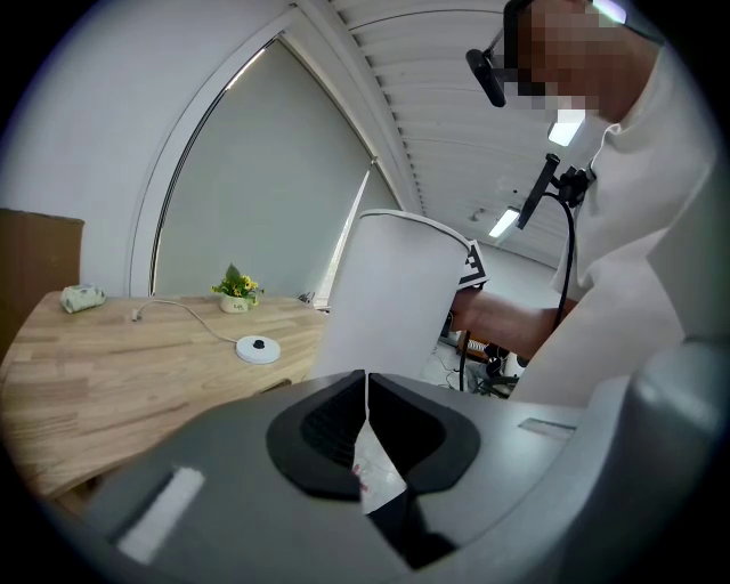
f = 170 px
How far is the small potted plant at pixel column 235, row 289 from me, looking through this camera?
About 0.649 m.
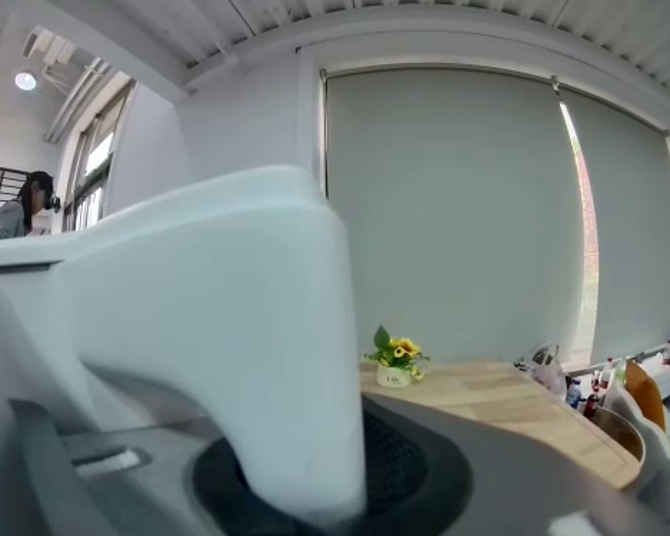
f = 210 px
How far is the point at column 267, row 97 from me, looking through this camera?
About 1.207 m.
